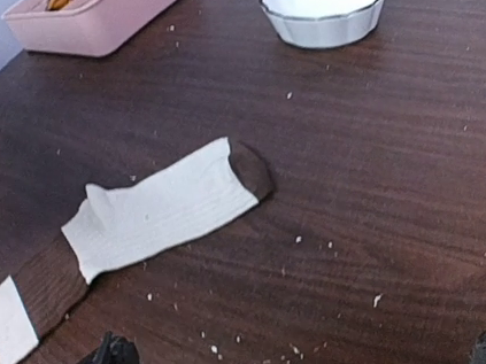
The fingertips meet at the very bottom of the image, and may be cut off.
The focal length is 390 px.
| the tan sock lateral offset from jaws | left 6 inches |
| jaw alignment to the white scalloped bowl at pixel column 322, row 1 | right 1 inch, up 3 inches |
| fingertips to the white scalloped bowl along approach axis | 17 inches |
| the tan sock ahead of fingertips along the tool axis | 7 inches |
